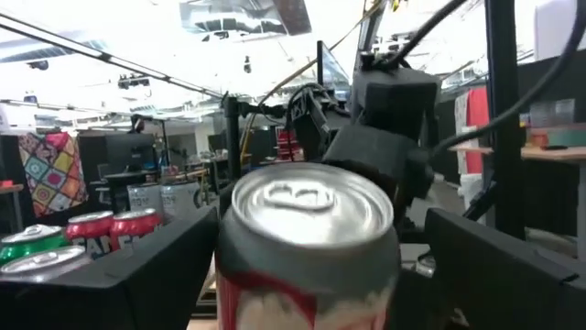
Q: Which way should the camera pan to bring the red Fanta can seen at (135, 224) to the middle of the frame: right or left?
(1) left
(2) right
A: (1)
Q: If a flash went off at the camera, which object would its light reach last, the green can seen at (41, 237) or the silver Diet Coke can seen at (308, 259)?
(1) the silver Diet Coke can
(2) the green can
A: (2)
Q: If the arm is centered on the red Fanta can seen at (135, 224) and needs to be centered on the green can seen at (41, 237), does it move left or right in the camera view?
(1) right
(2) left
A: (2)
Q: If this photo were converted to a disparity image with closer points shown lighter, which would be darker, the red Fanta can seen at (135, 224) or the silver Diet Coke can seen at (308, 259)?
(1) the red Fanta can
(2) the silver Diet Coke can
A: (1)
Q: Sweeping across the picture rightward, which of the green can seen at (41, 237) or the silver Diet Coke can seen at (308, 259) gets touched last?
(1) the silver Diet Coke can
(2) the green can
A: (1)
